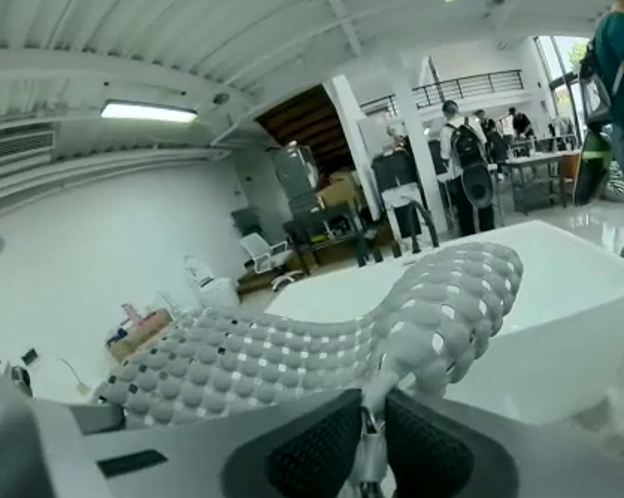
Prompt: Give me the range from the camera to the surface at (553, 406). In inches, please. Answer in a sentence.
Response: The distance from the camera to the surface at (553, 406) is 14.6 in.

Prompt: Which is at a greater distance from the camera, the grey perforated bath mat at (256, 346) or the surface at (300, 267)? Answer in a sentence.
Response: Comparing the grey perforated bath mat at (256, 346) with the surface at (300, 267), the object at greater depth is the surface at (300, 267).

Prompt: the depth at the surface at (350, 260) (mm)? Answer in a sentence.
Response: The surface at (350, 260) is at a depth of 3439 mm.

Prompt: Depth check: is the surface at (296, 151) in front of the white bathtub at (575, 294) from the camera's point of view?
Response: Nope.

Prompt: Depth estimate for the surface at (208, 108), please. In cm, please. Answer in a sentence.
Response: The surface at (208, 108) is at a depth of 296.4 cm.

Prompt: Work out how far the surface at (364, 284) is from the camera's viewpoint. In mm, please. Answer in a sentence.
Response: The z-distance from the camera to the surface at (364, 284) is 1009 mm.

